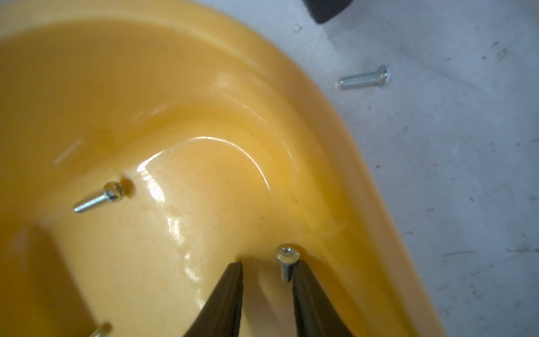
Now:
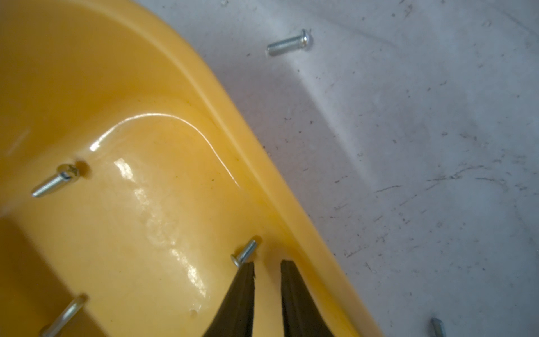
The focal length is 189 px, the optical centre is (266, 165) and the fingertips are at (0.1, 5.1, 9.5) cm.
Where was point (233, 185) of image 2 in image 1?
[283, 226]
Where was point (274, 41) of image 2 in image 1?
[348, 74]
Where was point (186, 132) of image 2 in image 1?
[241, 161]
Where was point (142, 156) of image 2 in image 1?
[190, 182]
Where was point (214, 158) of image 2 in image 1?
[266, 194]
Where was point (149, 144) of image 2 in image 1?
[199, 170]
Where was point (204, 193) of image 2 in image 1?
[251, 233]
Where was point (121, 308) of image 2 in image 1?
out of view
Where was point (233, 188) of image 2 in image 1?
[284, 229]
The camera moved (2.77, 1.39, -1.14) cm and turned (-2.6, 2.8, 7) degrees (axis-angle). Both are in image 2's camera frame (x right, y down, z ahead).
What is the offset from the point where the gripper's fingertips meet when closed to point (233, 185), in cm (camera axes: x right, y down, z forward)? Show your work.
In image 1: (283, 226)
Lens distortion: small
Without the rotation = (283, 226) rotated by (2.6, -2.8, -7) degrees = (280, 215)
Parallax in x = 280 - 233 = 47 px
Pixels from centre = 280 - 266 = 14 px
Depth = (focal length · move right - pixels from centre · move ahead) / parallax = (189 · 2.77 - 14 · (-1.14)) / 47 = (523.53 - (-15.96)) / 47 = 539.49 / 47 = 11.5 cm
Right of the camera = (x - centre x) · depth / focal length = (233 - 266) · 11.5 / 189 = -2.0 cm
Down from the camera = (y - centre y) · depth / focal length = (185 - 165) · 11.5 / 189 = 1.2 cm
Offset = (right, down, depth) - fingertips = (-2.0, 1.2, 11.5) - (0.1, 5.1, 9.5) = (-2.1, -3.9, 2.0) cm
Is that point where the fingertips would close? no
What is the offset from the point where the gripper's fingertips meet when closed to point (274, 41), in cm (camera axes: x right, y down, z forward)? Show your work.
In image 1: (348, 74)
Lens distortion: small
Without the rotation = (348, 74) rotated by (2.6, -2.8, -7) degrees = (327, 56)
Parallax in x = 327 - 274 = 53 px
Pixels from centre = 327 - 266 = 61 px
Depth = (focal length · move right - pixels from centre · move ahead) / parallax = (189 · 2.77 - 61 · (-1.14)) / 53 = (523.53 - (-69.54)) / 53 = 593.07 / 53 = 11.2 cm
Right of the camera ≈ 0.5 cm
Down from the camera ≈ -6.9 cm
Offset = (right, down, depth) - fingertips = (0.5, -6.9, 11.2) - (0.1, 5.1, 9.5) = (0.4, -12.0, 1.7) cm
Is that point where the fingertips would close? no
